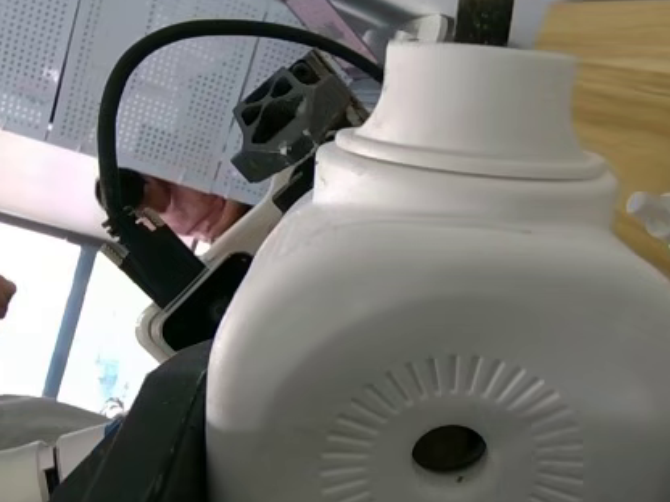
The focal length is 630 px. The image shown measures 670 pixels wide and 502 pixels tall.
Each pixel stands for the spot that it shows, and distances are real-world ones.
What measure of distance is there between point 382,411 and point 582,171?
0.111 ft

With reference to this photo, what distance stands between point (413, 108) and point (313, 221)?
1.7cm

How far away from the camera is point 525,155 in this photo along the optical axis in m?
0.067

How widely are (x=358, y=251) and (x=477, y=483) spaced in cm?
3.0

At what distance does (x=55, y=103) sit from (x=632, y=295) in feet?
4.320

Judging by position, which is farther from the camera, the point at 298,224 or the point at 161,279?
the point at 161,279

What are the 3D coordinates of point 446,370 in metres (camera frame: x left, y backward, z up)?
(-0.012, -0.065, -0.013)

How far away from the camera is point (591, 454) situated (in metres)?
0.066

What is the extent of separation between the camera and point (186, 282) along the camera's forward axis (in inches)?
8.07

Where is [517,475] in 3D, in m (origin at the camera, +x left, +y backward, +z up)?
(-0.021, -0.068, -0.025)

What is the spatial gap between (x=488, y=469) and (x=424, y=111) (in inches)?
1.60

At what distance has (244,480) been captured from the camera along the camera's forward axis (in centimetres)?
6.9

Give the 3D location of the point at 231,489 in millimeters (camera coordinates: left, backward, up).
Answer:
(12, -70, -27)

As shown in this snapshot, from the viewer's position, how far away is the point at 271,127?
214mm

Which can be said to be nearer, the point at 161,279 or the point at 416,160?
the point at 416,160

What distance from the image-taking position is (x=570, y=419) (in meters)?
0.065

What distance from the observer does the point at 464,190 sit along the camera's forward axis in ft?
0.216

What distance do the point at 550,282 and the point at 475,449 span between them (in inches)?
0.90

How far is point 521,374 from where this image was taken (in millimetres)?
65

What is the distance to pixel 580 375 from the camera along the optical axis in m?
0.064

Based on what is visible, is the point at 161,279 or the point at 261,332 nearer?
the point at 261,332
